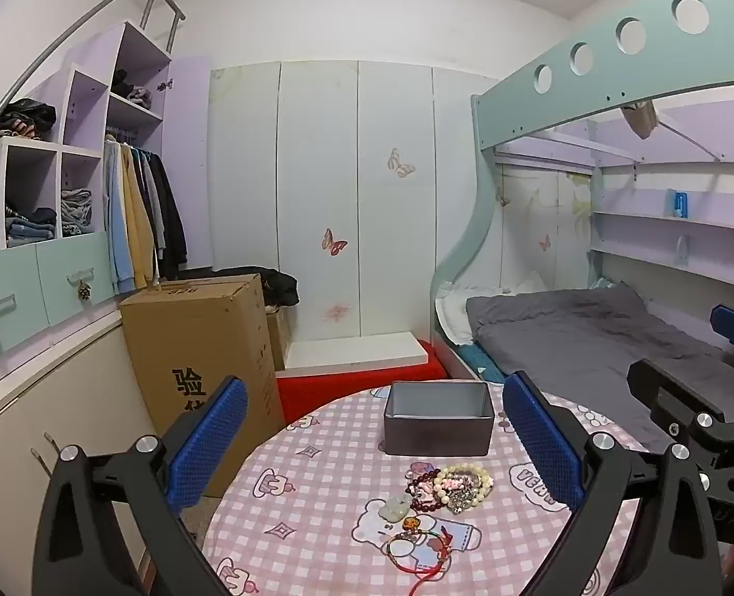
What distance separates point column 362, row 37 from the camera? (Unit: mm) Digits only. 1277
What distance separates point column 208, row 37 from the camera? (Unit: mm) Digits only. 1147
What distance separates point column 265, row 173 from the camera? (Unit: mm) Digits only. 1400
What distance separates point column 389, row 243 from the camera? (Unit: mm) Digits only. 1563
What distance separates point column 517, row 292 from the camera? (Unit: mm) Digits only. 1663
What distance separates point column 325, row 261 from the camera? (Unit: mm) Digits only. 1547
